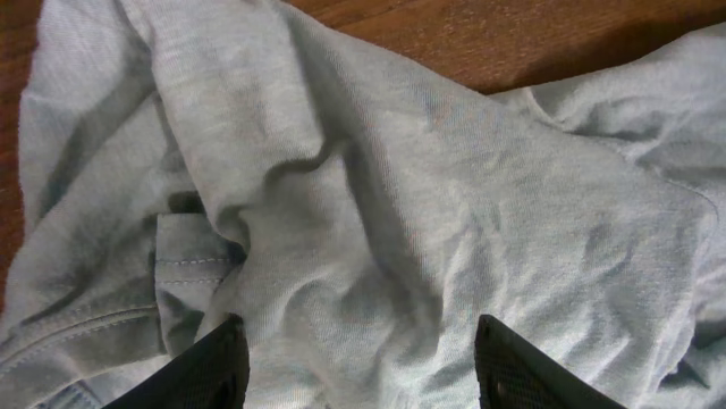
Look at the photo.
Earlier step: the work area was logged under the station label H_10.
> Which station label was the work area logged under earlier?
It was logged under H_10.
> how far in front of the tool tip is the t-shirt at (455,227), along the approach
1.1 in
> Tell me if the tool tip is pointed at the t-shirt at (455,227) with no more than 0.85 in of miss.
no
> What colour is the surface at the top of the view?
It is brown.
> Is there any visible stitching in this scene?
Yes, there is.
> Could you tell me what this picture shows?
A crumpled grey piece of fabric with stitched seams lies on a brown wooden-looking surface, with two dark gripper fingers at the bottom edge.
